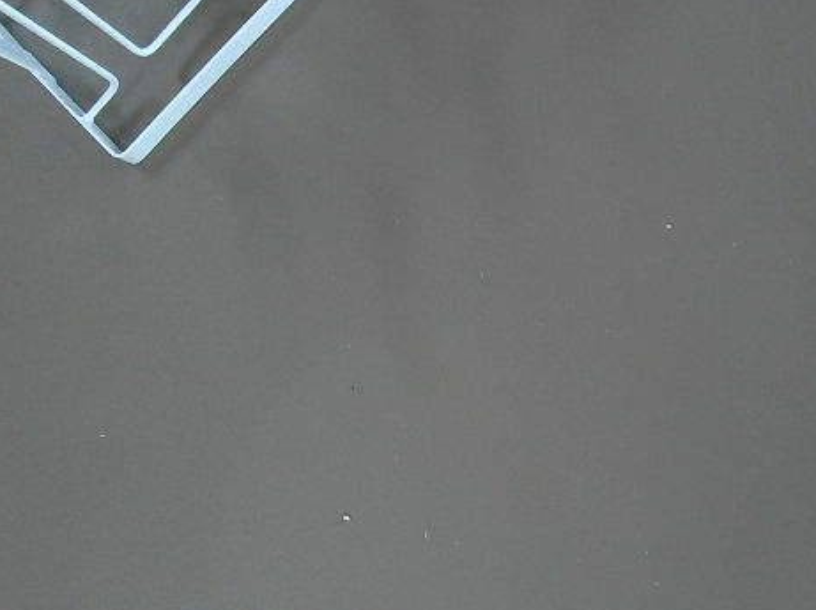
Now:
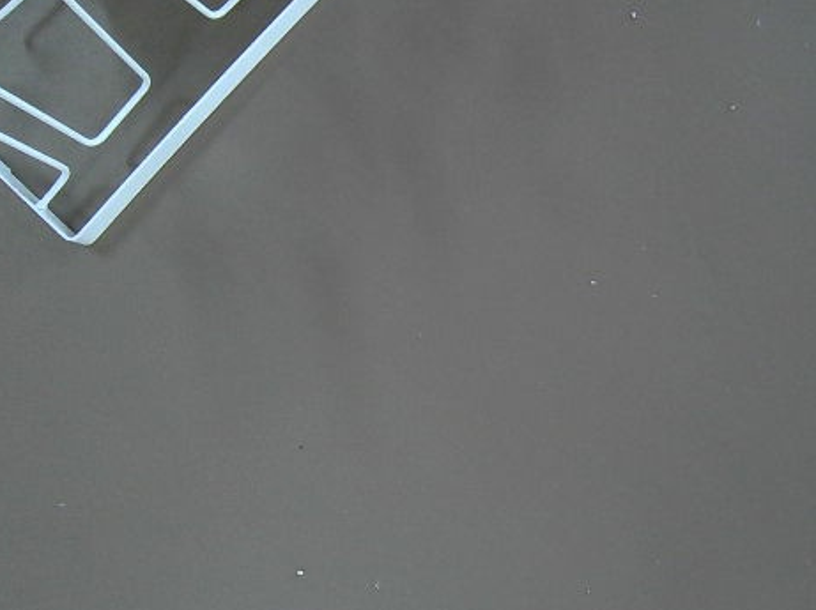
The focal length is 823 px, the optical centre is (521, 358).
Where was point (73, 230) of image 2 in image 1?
[120, 147]
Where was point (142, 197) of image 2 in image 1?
[193, 114]
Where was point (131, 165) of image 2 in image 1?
[183, 79]
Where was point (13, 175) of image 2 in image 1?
[58, 85]
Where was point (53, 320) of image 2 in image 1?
[97, 241]
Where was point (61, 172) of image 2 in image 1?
[109, 83]
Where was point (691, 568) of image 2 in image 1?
[756, 533]
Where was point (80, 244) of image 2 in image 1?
[127, 162]
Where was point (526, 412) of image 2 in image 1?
[591, 361]
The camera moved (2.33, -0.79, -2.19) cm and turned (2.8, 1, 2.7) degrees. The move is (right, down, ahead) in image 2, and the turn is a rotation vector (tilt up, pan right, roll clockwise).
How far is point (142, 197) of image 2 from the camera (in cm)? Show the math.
Match in image 1: (193, 114)
Lens distortion: small
Without the rotation = (193, 114) rotated by (-2.8, -1, -2.7) degrees = (170, 171)
Disparity in x = 170 - 142 = 28 px
Pixels from centre = 170 - 521 = -351 px
Depth = (focal length × move right - pixels from centre × move ahead) / disparity = (823 × 2.33 - (-351) × (-2.19)) / 28 = (1917.59 - 768.69) / 28 = 1148.9 / 28 = 41.0 cm
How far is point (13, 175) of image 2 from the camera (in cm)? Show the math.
Match in image 1: (58, 85)
Lens distortion: small
Without the rotation = (58, 85) rotated by (-2.8, -1, -2.7) degrees = (34, 149)
Disparity in y = 149 - 175 = -26 px
Pixels from centre = 149 - 358 = -209 px
Depth = (focal length × move down - pixels from centre × move ahead) / disparity = (823 × (-0.79) - (-209) × (-2.19)) / (-26) = (-650.17 - 457.71) / (-26) = -1107.88 / (-26) = 42.6 cm
